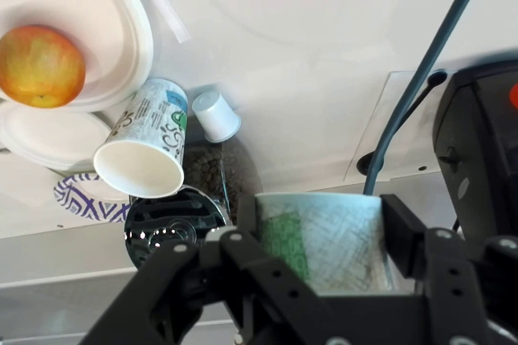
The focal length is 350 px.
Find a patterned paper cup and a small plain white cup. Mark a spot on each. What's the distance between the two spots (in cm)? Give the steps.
Patterned paper cup: pixel (338, 244), depth ~ 14.6 cm
Small plain white cup: pixel (217, 116), depth ~ 40.9 cm
Offset across the image ~ 12.5 cm
Depth offset = 40.9 - 14.6 = 26.3 cm
Straight-line distance = sqrt(offset across the image**2 + depth offset**2) = sqrt(12.5**2 + 26.3**2) = 29.1 cm
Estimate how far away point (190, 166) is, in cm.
42.0
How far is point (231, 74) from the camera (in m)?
0.406
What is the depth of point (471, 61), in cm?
40.5
